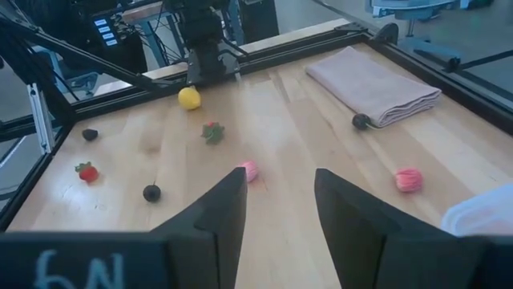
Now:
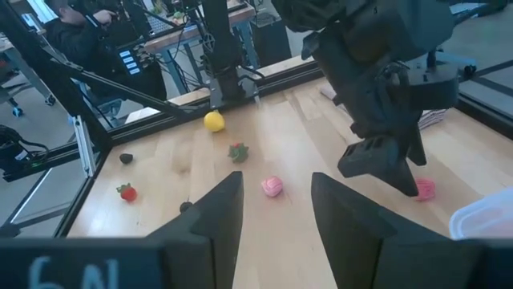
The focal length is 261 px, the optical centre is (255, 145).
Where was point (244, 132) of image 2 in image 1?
[222, 111]
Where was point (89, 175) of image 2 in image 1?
[46, 151]
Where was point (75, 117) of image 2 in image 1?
[30, 85]
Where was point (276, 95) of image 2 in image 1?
[259, 73]
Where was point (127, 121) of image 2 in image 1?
[95, 94]
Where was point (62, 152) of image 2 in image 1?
[18, 125]
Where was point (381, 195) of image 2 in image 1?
[365, 185]
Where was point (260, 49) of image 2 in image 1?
[247, 28]
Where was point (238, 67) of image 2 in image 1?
[219, 42]
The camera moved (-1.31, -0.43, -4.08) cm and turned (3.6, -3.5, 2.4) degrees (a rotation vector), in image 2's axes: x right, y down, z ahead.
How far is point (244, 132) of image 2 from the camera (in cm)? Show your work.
Match in image 1: (222, 111)
Lens distortion: small
Corrected for the turn = (222, 111) rotated by (-3.6, 3.5, -2.4) degrees = (237, 129)
Parallax in x = 237 - 244 = -7 px, too small to triangulate
Estimated depth ~ 56.2 cm
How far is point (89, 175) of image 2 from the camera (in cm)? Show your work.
Match in image 1: (46, 151)
Lens distortion: small
Corrected for the turn = (46, 151) rotated by (-3.6, 3.5, -2.4) degrees = (71, 175)
Parallax in x = 71 - 89 = -18 px
Pixels from centre = 71 - 255 = -184 px
Depth = (focal length * move right - pixels from centre * move ahead) / parallax = (261 * (-1.31) - (-184) * (-4.08)) / (-18) = (-341.91 - 750.72) / (-18) = -1092.63 / (-18) = 60.7 cm
